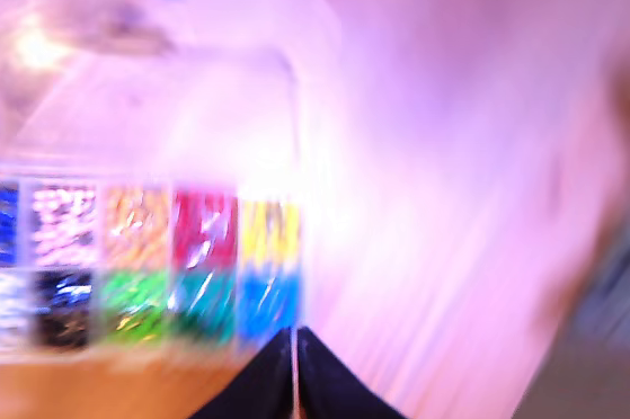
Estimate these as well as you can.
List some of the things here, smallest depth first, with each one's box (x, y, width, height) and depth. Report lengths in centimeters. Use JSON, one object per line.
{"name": "colorful bead", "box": [35, 271, 57, 77], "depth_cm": 18.4}
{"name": "colorful bead", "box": [103, 271, 65, 73], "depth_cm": 18.6}
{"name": "colorful bead", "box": [32, 187, 66, 79], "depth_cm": 18.6}
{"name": "colorful bead", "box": [168, 270, 66, 75], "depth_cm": 18.8}
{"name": "colorful bead", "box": [105, 188, 64, 81], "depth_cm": 18.8}
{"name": "colorful bead", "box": [172, 191, 66, 78], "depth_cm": 19.0}
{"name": "colorful bead", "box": [238, 275, 63, 66], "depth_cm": 19.1}
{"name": "colorful bead", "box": [240, 202, 60, 69], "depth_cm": 19.2}

